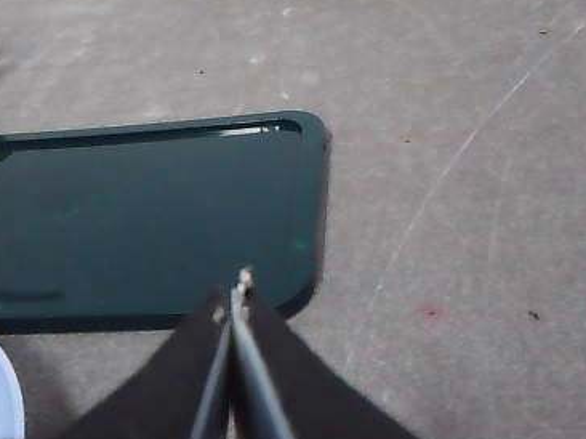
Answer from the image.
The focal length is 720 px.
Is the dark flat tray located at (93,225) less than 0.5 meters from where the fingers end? yes
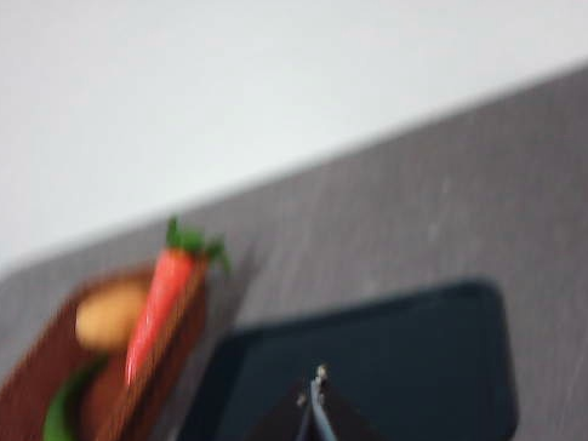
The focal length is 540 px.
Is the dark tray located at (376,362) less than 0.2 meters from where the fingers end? no
